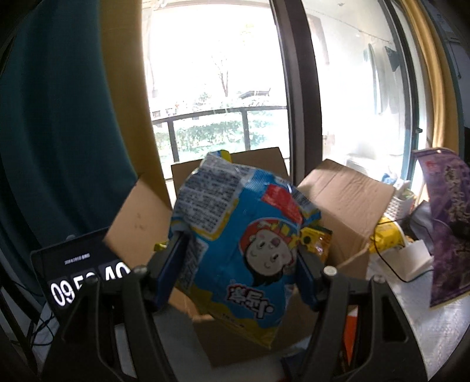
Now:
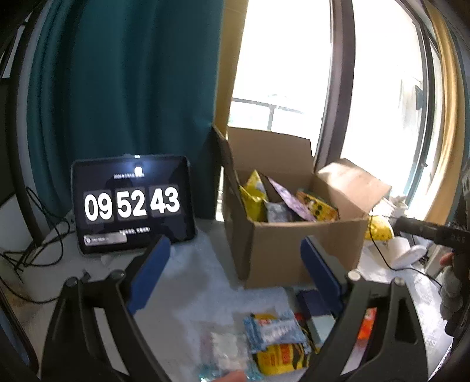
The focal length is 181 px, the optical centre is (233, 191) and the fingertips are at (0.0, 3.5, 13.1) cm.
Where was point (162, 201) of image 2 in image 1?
[114, 277]
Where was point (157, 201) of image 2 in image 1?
[110, 278]
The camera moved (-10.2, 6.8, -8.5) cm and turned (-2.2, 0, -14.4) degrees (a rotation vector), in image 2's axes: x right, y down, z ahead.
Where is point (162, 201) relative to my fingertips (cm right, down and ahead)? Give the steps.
Same point in image 1: (114, 277)
Lens distortion: too large to triangulate
Depth by eye ≈ 33.1 cm
Right of the camera ≈ -14.0 cm
Down from the camera ≈ 2.0 cm
From the fingertips = (right, down, depth) - fingertips = (-14.0, 2.0, 33.1) - (0.0, 3.5, 13.1) = (-14.0, -1.5, 20.0) cm
Is that point where the fingertips would close? no
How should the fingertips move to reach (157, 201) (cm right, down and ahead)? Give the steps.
Same point in image 1: (110, 278)
Lens distortion: too large to triangulate
Depth by eye ≈ 32.6 cm
Right of the camera ≈ -14.7 cm
Down from the camera ≈ 2.0 cm
From the fingertips = (right, down, depth) - fingertips = (-14.7, 2.0, 32.6) - (0.0, 3.5, 13.1) = (-14.7, -1.5, 19.5) cm
Is that point where the fingertips would close? no
